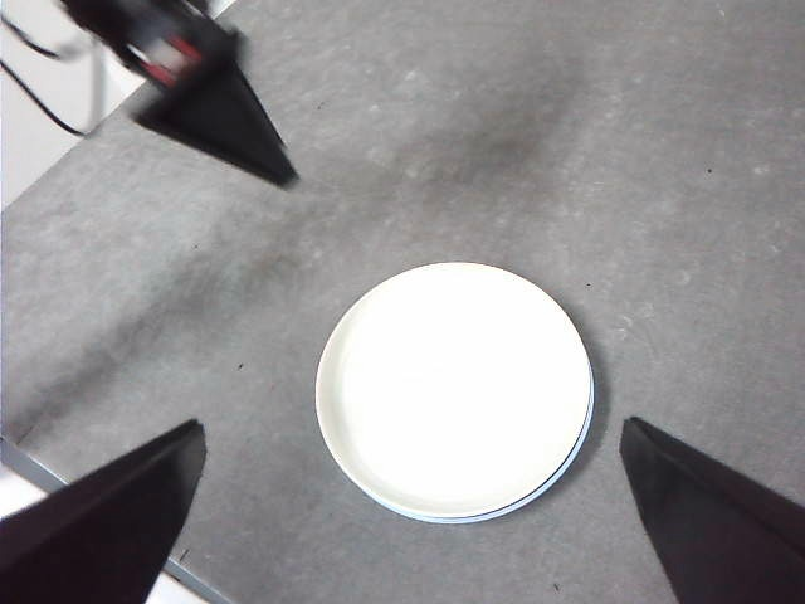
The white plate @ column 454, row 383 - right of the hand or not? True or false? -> true
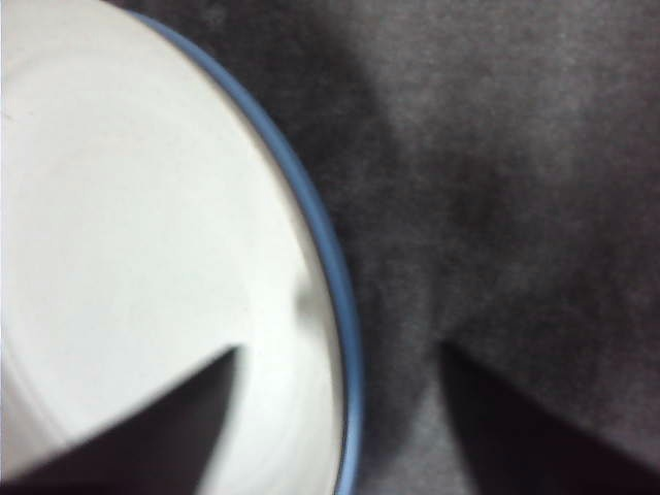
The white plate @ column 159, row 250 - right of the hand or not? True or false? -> false
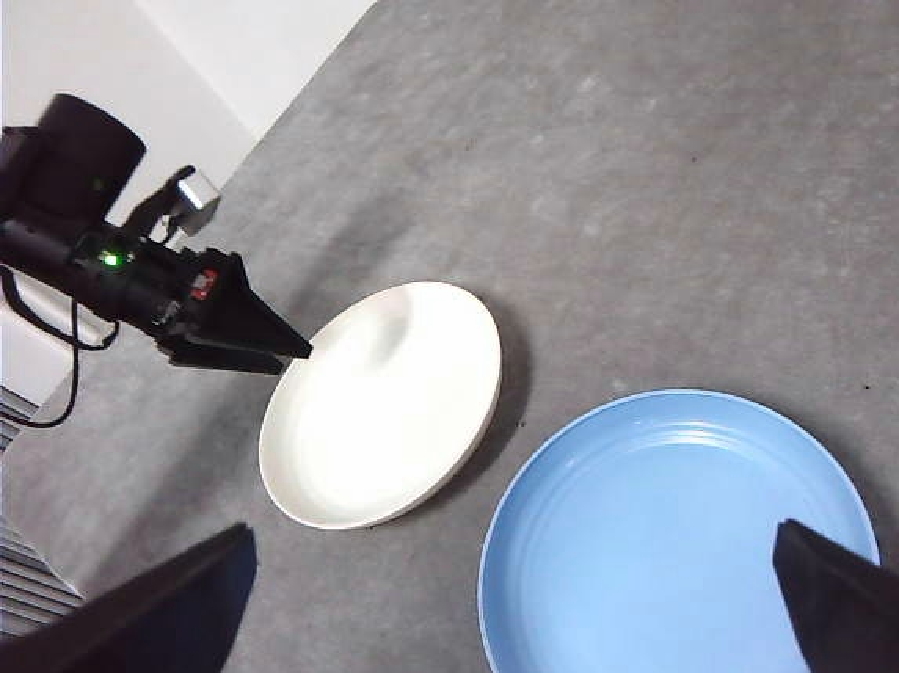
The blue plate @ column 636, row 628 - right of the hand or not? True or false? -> true
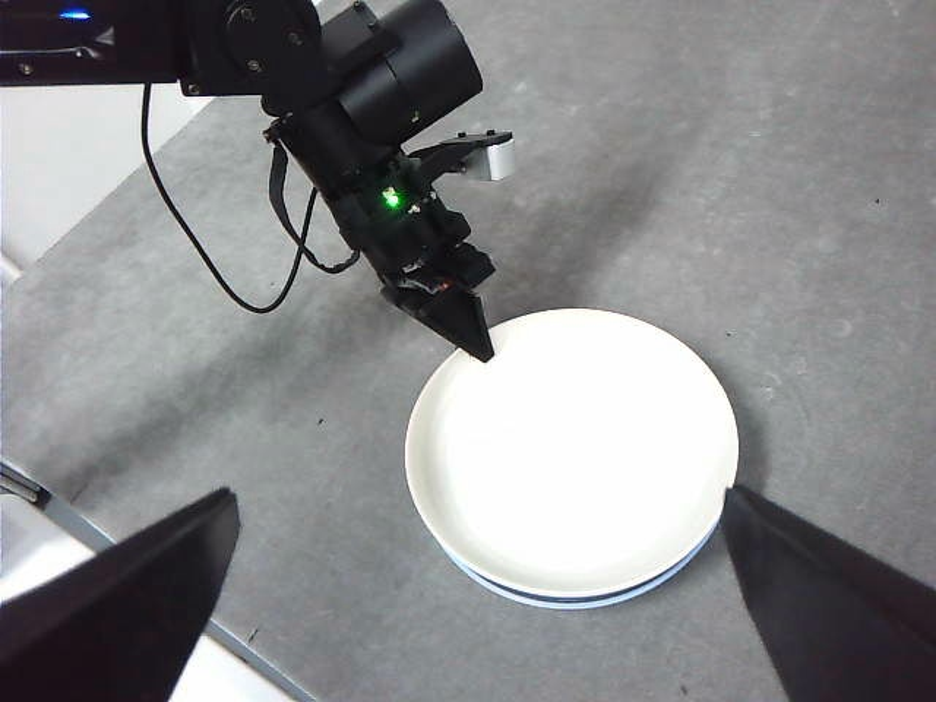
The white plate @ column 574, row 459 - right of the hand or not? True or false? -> true
